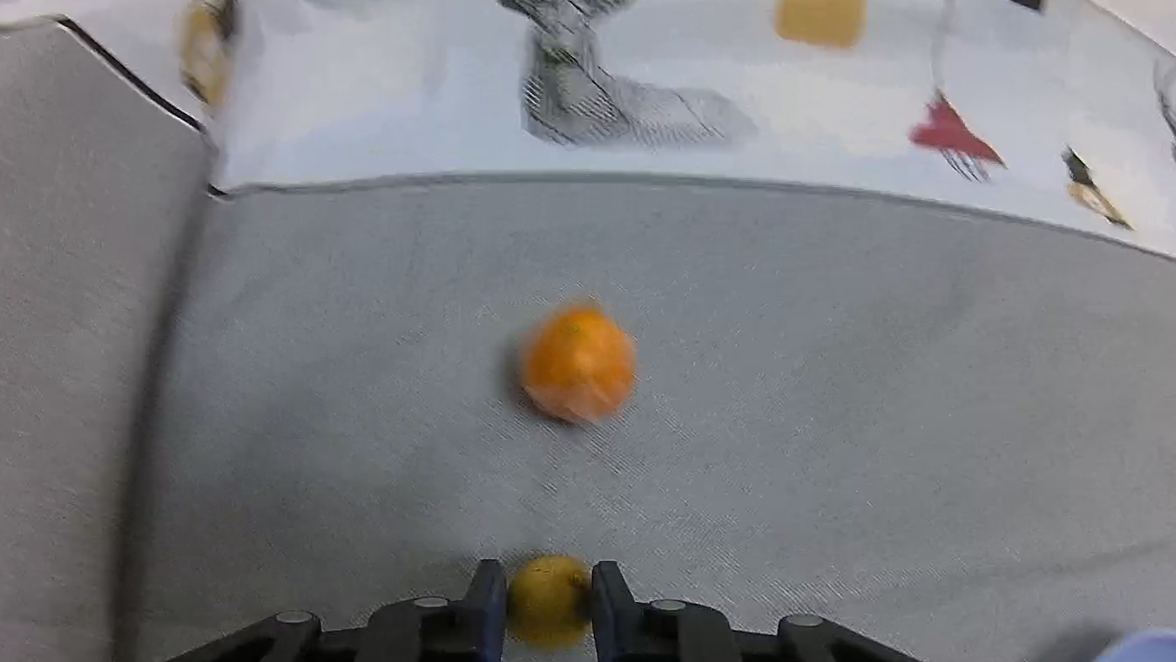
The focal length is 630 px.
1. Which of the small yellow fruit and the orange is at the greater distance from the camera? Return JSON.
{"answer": "orange"}
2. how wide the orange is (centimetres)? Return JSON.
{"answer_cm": 3.8}
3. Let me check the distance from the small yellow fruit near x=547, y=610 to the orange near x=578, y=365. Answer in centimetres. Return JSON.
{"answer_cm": 8.0}
